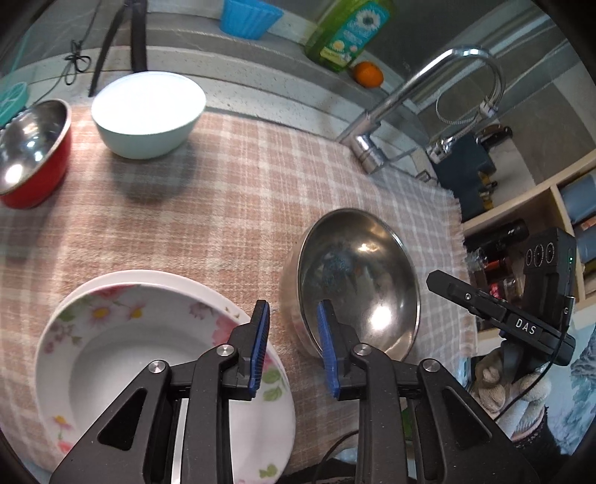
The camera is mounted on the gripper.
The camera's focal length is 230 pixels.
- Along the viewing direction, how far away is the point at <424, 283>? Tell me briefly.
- Around 0.341 m.
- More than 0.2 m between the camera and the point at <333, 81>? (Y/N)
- Y
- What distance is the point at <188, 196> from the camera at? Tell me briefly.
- Depth: 0.193 m.
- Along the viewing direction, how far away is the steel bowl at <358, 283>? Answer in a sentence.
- I'd estimate 0.199 m.
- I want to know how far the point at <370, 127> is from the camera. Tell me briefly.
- Estimated at 0.304 m.
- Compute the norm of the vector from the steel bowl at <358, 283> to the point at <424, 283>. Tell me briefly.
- About 0.218 m, straight-line.
